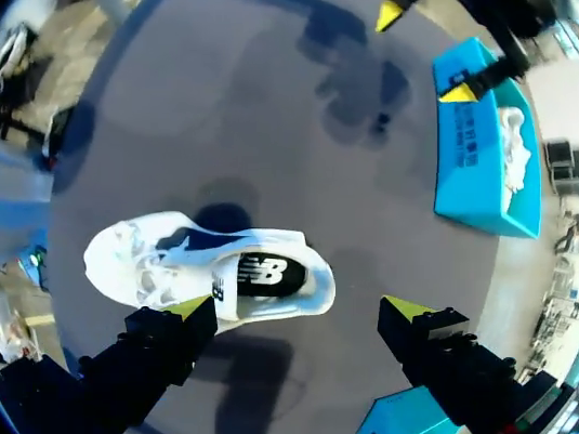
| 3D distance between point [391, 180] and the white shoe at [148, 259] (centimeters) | 33.8 |
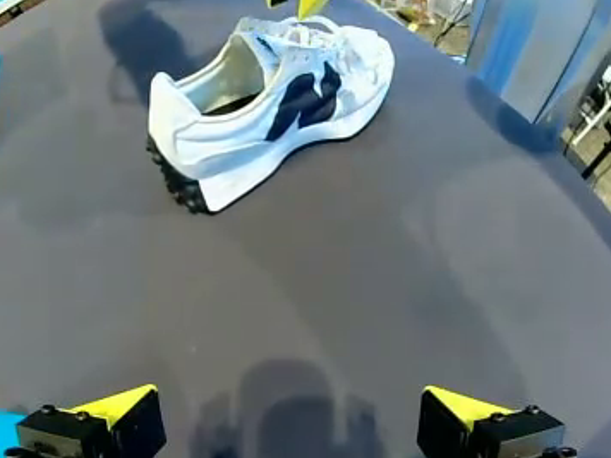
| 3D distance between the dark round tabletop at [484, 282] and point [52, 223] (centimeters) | 42.5 |
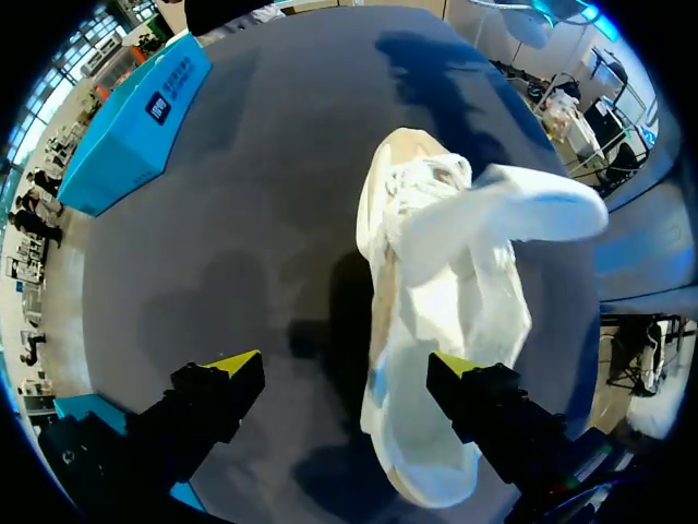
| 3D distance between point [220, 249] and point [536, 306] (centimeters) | 35.5 |
